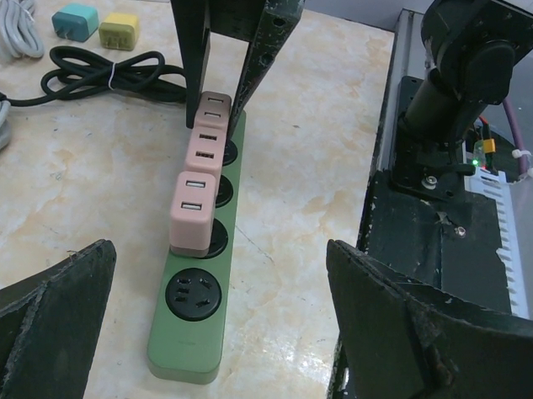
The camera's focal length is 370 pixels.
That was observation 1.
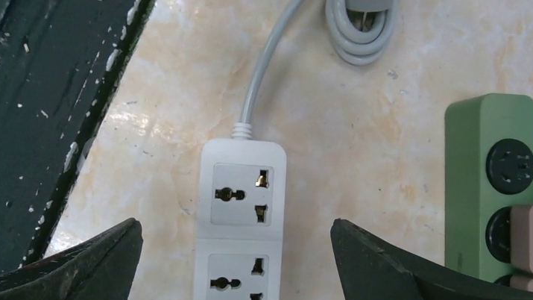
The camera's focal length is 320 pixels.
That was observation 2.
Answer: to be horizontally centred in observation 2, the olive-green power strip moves left.
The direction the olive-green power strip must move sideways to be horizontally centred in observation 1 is right.
